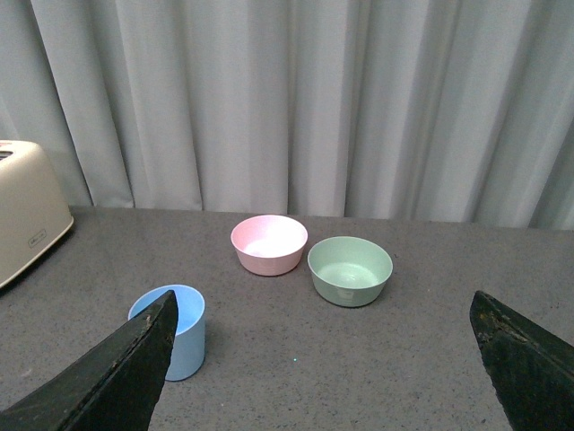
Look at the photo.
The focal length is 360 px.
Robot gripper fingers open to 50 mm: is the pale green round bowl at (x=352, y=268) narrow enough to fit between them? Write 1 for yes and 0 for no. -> 0
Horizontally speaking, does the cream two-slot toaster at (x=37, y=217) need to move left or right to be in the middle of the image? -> Right.
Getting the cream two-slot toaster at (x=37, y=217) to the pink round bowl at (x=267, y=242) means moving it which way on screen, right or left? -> Right.
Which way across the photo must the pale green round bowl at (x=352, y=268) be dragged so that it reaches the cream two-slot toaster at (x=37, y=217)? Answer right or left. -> Left.
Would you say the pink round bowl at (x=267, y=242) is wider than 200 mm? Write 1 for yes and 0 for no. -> 0
